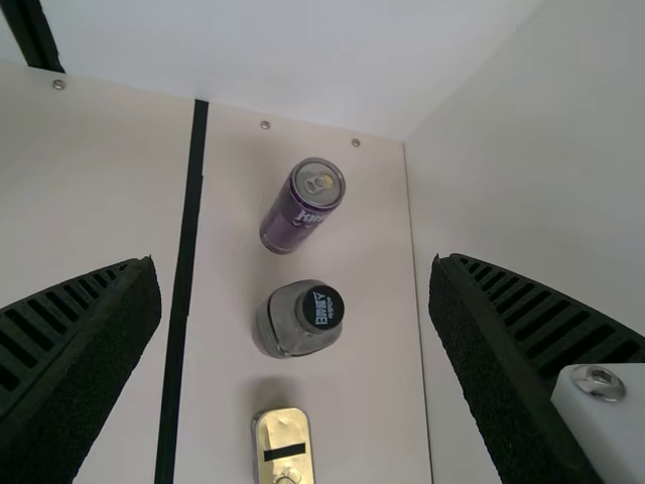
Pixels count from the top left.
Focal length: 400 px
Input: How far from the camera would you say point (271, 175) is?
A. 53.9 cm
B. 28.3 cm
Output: A. 53.9 cm
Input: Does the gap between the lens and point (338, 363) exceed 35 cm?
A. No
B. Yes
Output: B. Yes
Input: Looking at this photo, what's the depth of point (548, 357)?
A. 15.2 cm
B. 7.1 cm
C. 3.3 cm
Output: B. 7.1 cm
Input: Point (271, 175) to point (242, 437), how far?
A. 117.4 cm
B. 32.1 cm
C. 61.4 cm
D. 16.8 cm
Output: B. 32.1 cm
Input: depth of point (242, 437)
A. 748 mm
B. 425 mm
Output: B. 425 mm
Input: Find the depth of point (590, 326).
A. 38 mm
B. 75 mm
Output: B. 75 mm
